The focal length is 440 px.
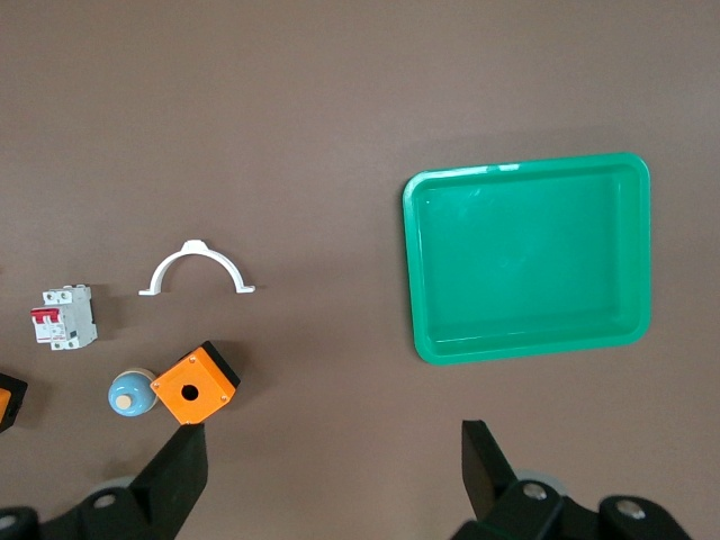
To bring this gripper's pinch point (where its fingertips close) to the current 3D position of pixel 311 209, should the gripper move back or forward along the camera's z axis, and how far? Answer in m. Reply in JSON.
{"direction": "forward", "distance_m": 0.426}

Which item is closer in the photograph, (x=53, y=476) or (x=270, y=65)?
(x=270, y=65)

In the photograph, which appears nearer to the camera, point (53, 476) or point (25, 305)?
point (25, 305)

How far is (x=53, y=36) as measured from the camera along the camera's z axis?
545 mm

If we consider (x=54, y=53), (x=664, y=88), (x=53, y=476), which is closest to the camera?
(x=54, y=53)

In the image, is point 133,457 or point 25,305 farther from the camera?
point 133,457

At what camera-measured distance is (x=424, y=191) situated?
0.590 meters

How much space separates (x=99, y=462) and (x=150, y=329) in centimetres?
22.0

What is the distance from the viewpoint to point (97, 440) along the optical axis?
2.049 ft

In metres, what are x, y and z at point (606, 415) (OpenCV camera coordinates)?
(0.369, 0.218, 0.652)

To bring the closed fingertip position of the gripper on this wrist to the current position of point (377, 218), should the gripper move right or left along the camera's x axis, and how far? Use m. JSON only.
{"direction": "right", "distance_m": 0.031}

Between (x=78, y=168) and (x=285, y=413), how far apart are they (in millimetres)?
436

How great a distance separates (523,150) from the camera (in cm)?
59.0

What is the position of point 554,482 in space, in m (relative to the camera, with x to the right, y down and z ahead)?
(0.294, 0.323, 0.663)

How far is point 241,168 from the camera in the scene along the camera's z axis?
57.8cm

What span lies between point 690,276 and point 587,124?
270 millimetres

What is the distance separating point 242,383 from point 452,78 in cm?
50.9

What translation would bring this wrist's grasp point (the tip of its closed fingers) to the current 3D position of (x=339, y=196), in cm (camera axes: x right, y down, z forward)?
(-2.1, -16.2, 42.5)

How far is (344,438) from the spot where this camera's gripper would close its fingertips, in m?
0.511

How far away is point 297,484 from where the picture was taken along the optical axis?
647 millimetres

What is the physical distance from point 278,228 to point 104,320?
0.902 feet

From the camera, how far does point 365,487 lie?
653 mm

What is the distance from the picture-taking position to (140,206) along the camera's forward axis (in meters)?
0.579

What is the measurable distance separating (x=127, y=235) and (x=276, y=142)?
0.778ft

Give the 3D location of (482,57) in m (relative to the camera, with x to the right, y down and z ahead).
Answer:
(0.157, -0.282, 0.570)

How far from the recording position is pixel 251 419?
2.065ft

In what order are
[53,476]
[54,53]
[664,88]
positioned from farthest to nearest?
[53,476]
[664,88]
[54,53]
